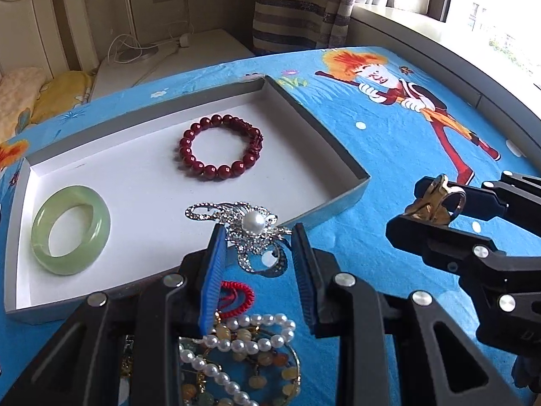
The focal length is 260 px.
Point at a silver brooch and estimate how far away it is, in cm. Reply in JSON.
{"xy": [252, 230], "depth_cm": 11.7}
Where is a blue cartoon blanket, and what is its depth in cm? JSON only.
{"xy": [397, 119], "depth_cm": 28.7}
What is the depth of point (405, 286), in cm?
15.3
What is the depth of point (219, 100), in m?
0.273
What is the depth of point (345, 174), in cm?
20.5
